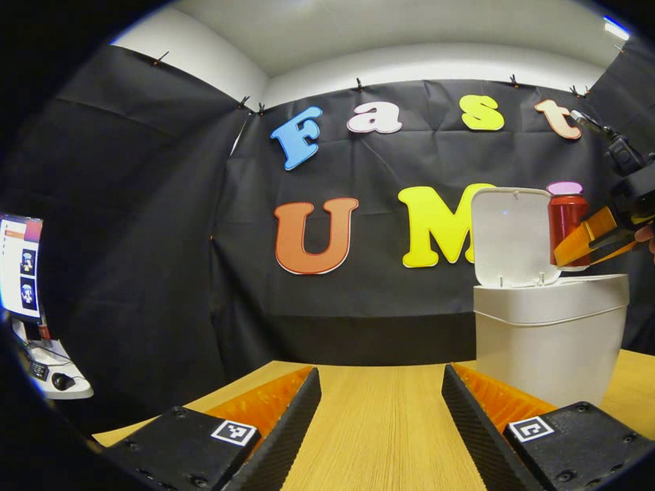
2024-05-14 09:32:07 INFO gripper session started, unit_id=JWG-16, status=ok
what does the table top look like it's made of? it looks like light-coloured wood.
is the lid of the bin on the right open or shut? open
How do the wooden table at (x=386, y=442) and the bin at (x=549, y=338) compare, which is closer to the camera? the bin
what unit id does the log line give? the unit id is JWG-16.
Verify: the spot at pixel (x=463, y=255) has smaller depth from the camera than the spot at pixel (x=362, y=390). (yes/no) no
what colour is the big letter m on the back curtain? bright yellow
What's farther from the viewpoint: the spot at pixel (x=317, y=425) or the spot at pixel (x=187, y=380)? the spot at pixel (x=187, y=380)
